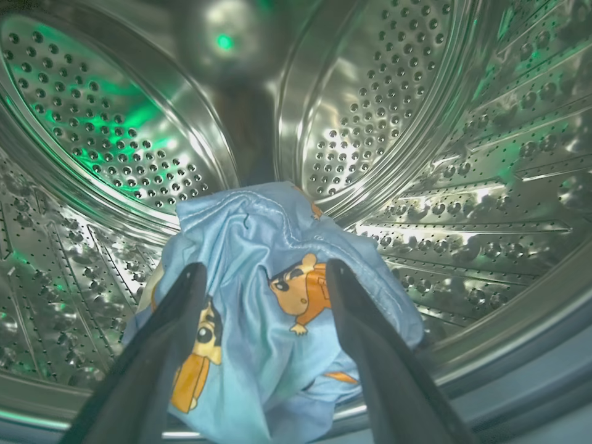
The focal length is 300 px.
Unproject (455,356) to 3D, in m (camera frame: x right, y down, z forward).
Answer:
(0.077, 0.065, 0.152)

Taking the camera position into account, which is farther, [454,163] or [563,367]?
[454,163]

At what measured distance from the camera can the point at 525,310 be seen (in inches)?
5.72

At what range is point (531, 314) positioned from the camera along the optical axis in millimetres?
141

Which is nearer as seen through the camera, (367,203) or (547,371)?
(547,371)

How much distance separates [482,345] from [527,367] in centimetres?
2.0

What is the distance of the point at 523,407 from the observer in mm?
123

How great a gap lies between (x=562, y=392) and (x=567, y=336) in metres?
0.023

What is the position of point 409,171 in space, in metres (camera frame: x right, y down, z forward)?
(0.131, -0.060, 0.361)

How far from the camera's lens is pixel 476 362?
14.3 centimetres

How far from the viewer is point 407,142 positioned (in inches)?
13.96

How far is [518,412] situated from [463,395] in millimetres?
21

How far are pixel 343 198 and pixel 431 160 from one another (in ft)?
0.356

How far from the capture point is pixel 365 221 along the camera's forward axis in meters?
0.393

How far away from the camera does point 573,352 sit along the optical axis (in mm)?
123

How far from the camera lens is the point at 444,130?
333mm

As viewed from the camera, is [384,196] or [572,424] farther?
[384,196]
